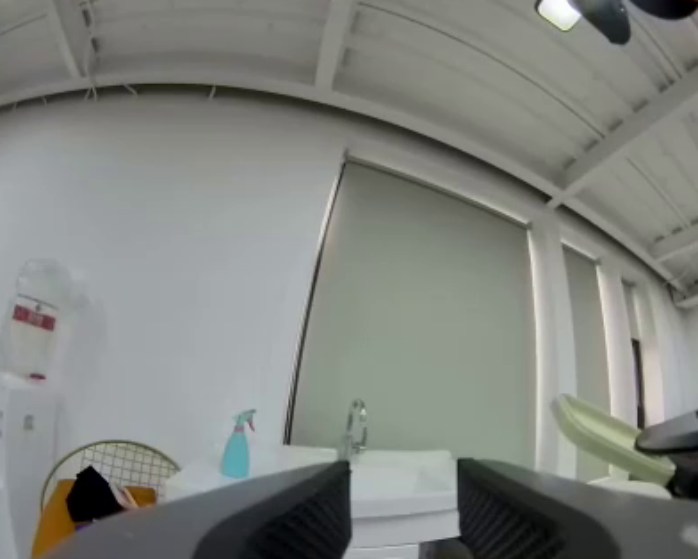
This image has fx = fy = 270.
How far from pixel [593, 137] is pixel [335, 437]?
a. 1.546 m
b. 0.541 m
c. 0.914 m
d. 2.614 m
d
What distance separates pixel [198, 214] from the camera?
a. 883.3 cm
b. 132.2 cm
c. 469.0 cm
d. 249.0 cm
b
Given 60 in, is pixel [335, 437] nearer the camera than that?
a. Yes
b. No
a
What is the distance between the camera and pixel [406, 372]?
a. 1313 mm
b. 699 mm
a
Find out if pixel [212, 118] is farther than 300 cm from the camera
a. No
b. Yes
a
